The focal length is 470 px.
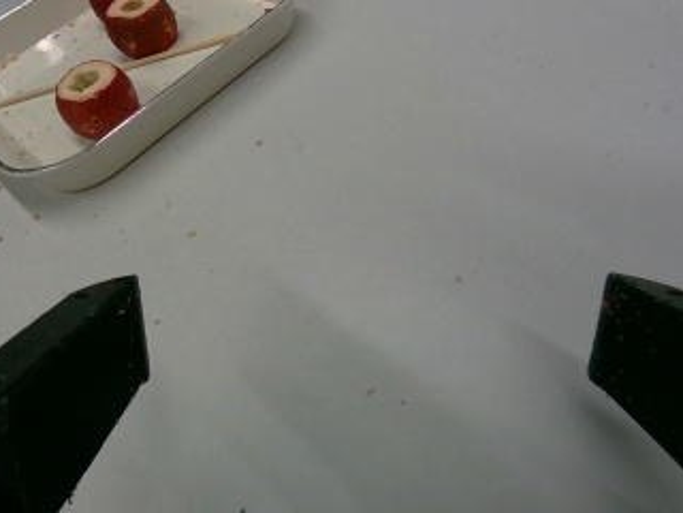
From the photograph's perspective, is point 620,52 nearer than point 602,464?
No

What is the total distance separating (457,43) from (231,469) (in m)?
0.17

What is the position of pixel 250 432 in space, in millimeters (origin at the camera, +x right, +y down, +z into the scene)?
(-22, 43, 113)

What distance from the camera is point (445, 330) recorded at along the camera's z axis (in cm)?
12.0

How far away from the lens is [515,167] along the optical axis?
0.14 m

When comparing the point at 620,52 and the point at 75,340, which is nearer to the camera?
the point at 75,340

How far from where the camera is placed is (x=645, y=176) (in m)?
0.14

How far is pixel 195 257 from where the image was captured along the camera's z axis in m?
0.15

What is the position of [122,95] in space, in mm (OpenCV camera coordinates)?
(-86, -63, 178)

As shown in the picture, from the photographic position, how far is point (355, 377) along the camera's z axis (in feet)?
0.38

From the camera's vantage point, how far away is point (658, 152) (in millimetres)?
139

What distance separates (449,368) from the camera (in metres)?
0.11

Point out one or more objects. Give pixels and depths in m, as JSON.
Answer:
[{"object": "tray", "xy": [161, 122], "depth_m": 0.176}]

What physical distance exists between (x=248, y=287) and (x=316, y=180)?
0.04 meters

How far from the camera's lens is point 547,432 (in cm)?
10.2

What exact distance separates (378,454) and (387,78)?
0.450 feet

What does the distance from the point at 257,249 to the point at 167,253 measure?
0.03 meters

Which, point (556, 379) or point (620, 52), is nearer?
point (556, 379)
